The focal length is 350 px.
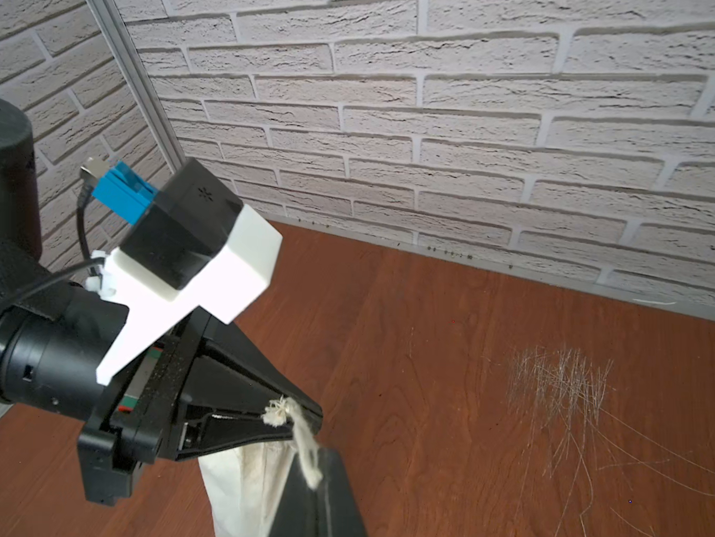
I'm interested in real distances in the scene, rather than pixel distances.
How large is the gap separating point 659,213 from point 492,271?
0.761 ft

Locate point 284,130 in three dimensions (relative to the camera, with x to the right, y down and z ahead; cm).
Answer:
(-14.7, -25.2, 68.2)

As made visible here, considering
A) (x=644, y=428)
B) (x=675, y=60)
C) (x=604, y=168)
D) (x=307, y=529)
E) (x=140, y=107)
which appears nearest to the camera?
(x=307, y=529)

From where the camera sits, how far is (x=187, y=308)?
13.0 centimetres

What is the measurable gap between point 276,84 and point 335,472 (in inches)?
25.88

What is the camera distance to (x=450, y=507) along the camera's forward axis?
440 mm

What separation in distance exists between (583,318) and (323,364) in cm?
41.4

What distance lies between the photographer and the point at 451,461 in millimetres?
472

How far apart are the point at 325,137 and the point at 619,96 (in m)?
0.425

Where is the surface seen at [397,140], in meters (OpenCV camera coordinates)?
(0.062, -0.203, 0.614)

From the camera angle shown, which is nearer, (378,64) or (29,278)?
(29,278)

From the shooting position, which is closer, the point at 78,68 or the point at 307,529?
the point at 307,529

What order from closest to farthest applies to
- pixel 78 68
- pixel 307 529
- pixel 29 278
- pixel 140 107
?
pixel 307 529
pixel 29 278
pixel 78 68
pixel 140 107

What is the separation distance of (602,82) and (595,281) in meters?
0.318

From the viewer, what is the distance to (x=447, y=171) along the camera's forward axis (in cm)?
61.8

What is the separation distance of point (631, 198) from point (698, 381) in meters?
0.240

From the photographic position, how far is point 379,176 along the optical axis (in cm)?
67.6

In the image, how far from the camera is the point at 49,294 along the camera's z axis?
0.143 metres

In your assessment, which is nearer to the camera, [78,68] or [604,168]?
[604,168]

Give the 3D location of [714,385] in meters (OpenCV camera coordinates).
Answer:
(0.457, 0.141, 0.514)

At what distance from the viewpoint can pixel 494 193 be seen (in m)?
0.617

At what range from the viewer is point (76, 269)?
0.151m

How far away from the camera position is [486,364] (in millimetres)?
557
